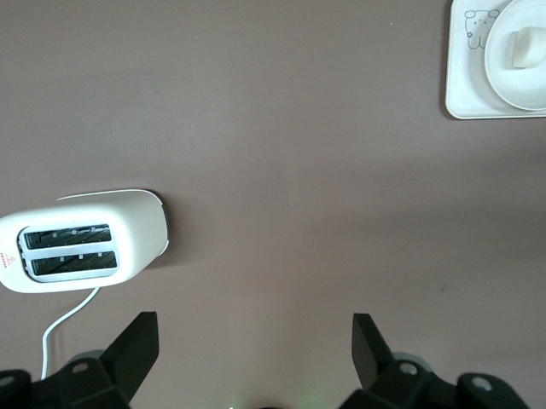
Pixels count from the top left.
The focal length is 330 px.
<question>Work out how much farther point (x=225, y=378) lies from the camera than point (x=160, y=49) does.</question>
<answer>4.9 inches.</answer>
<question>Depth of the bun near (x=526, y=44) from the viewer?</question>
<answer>21.5 inches.</answer>
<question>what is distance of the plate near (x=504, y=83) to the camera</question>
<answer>23.1 inches.</answer>
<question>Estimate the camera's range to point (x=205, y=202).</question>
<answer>25.0 inches.</answer>
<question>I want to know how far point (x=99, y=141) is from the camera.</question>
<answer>24.1 inches.</answer>
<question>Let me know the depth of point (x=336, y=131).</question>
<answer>23.9 inches.</answer>
